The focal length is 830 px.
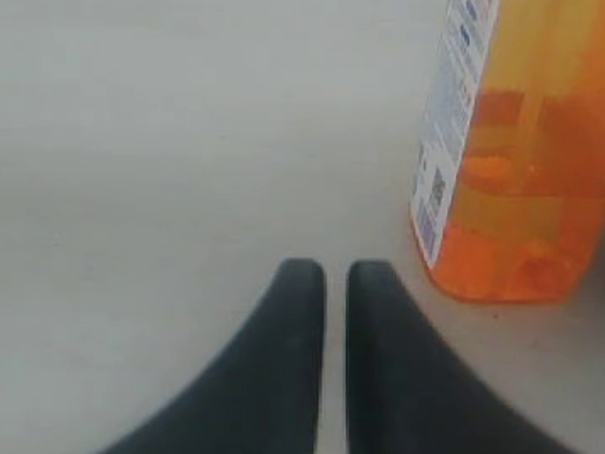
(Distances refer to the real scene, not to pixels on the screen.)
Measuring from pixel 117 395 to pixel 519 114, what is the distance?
0.623 feet

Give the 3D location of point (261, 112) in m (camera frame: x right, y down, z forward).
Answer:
(-0.025, -0.069, 0.500)

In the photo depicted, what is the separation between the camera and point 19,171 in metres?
0.435

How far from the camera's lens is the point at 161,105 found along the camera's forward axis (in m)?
0.495

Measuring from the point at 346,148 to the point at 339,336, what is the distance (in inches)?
14.47

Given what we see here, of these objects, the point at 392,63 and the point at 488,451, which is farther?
the point at 392,63

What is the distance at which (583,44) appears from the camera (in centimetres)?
30.6

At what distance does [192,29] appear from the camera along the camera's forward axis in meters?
0.577

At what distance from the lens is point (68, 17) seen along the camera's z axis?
0.575 m

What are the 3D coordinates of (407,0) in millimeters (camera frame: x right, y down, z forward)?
(84, -180, 649)

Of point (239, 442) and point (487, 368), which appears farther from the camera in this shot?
point (487, 368)

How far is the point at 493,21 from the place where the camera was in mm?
306

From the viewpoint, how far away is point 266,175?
1.476 feet

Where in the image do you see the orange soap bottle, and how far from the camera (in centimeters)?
(555,46), 30.7 centimeters

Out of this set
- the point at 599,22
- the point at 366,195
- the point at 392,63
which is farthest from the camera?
the point at 392,63

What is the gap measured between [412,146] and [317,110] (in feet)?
0.212

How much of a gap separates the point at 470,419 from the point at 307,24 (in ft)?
1.803

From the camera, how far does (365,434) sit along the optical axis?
9.0 centimetres
